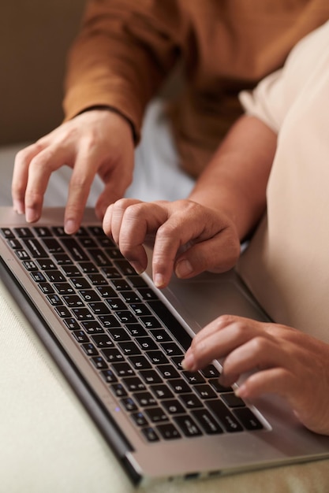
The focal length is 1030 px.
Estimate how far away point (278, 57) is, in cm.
139.5
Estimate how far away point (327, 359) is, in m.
0.936
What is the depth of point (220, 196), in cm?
118.8
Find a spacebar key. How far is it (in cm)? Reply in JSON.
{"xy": [171, 323], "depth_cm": 101.7}
